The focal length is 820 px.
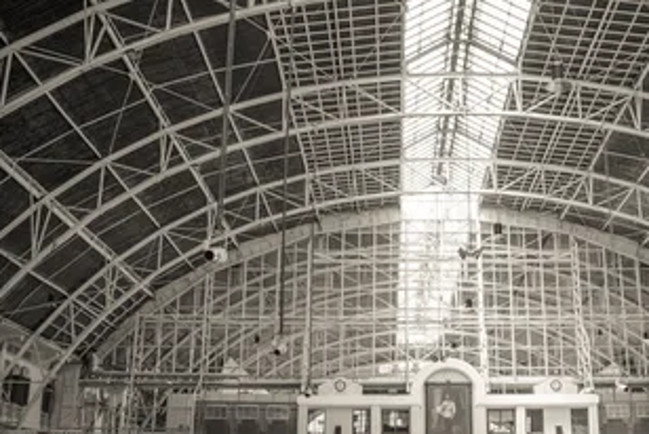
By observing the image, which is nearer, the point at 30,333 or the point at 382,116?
the point at 382,116

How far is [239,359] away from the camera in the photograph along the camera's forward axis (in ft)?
149

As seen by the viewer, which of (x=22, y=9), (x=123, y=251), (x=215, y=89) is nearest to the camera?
(x=22, y=9)

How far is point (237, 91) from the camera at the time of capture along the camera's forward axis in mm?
31394

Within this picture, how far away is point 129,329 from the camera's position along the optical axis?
46.0m

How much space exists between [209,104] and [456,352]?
2257cm

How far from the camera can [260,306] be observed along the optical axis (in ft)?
149

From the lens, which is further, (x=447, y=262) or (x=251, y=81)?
(x=447, y=262)

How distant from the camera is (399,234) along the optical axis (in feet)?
153

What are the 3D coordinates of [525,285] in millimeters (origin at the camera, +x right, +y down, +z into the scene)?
(11303, 3843, 45481)

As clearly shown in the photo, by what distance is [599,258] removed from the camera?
45610 mm

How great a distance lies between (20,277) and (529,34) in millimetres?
21246

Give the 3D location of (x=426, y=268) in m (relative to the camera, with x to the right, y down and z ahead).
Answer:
(5.77, 2.89, 45.98)

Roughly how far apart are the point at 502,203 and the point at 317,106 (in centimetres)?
1634

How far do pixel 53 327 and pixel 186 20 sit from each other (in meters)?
22.6

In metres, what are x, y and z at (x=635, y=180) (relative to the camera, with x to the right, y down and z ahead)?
(15.30, -1.80, 39.23)

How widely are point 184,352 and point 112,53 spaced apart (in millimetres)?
25329

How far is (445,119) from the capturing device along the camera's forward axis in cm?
3973

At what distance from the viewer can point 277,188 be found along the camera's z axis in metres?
40.9

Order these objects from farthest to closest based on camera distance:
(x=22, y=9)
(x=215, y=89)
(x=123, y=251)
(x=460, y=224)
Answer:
(x=460, y=224)
(x=123, y=251)
(x=215, y=89)
(x=22, y=9)

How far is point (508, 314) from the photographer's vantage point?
45.5 metres

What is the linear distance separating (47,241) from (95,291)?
7.39m

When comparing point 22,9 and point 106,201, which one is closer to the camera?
point 22,9
